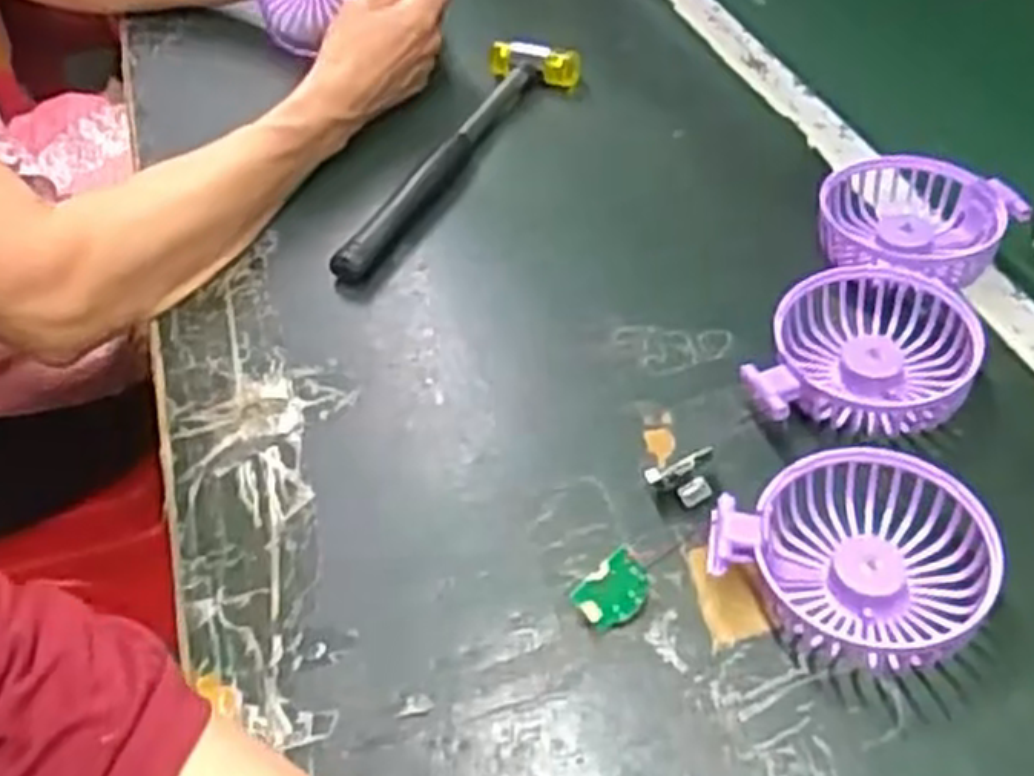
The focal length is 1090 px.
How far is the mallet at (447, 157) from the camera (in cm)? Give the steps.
Edge pixels: (331, 274), (575, 50)
Actual size ~ 20.5 cm
Size in the image = sqrt((575 - 331)**2 + (274 - 50)**2) = 331 px
Distance from the camera = focal length * actual size / size in the image = 1090 * 20.5 / 331 = 67.5 cm
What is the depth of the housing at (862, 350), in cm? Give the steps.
Edge pixels: (740, 368), (981, 366)
Actual size ~ 11.3 cm
Size in the image = sqrt((981 - 740)**2 + (368 - 366)**2) = 241 px
Distance from the camera = focal length * actual size / size in the image = 1090 * 11.3 / 241 = 51.1 cm
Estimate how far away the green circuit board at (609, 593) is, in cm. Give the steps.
Edge pixels: (584, 619), (644, 566)
Actual size ~ 3.3 cm
Size in the image = sqrt((644 - 584)**2 + (619 - 566)**2) = 80 px
Distance from the camera = focal length * actual size / size in the image = 1090 * 3.3 / 80 = 45.0 cm
